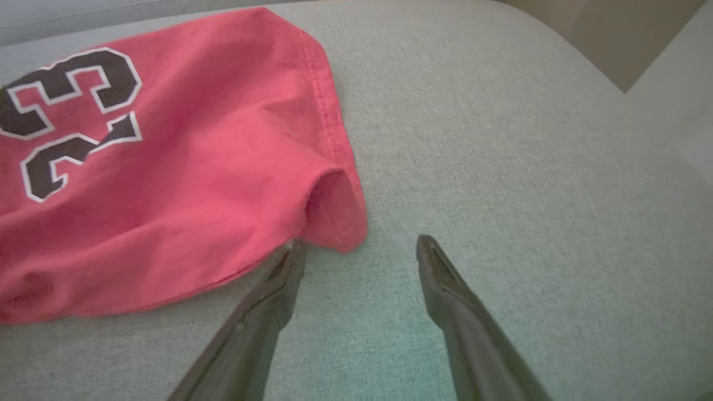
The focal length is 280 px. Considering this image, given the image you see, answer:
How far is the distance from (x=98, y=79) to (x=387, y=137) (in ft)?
0.623

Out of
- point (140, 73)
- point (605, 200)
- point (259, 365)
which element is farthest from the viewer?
point (605, 200)

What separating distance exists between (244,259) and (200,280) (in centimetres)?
2.5

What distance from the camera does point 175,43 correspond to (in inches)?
7.11

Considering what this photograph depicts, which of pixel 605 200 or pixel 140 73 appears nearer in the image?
pixel 140 73

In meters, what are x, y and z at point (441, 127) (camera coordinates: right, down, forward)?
(0.067, -0.076, 0.216)

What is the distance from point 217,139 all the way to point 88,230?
0.079 metres

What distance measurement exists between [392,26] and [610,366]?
0.347 metres

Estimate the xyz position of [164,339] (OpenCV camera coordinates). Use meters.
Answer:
(-0.102, 0.062, 0.143)

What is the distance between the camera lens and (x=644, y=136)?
23.0 cm

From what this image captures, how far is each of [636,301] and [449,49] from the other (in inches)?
10.43

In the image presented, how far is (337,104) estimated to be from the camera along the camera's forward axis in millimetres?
211

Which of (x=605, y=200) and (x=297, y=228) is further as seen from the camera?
(x=605, y=200)

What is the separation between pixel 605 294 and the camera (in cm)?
16.6

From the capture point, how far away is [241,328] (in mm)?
69

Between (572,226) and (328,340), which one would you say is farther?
(572,226)

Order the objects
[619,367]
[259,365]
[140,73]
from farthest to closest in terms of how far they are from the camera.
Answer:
1. [140,73]
2. [619,367]
3. [259,365]

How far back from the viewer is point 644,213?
191 mm

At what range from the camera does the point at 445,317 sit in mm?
80

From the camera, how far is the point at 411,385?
14.3 centimetres

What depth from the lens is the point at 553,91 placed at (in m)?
0.252

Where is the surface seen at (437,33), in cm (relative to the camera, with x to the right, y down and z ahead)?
(8.7, -20.5, 29.3)

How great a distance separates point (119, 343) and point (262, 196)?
11.0 cm
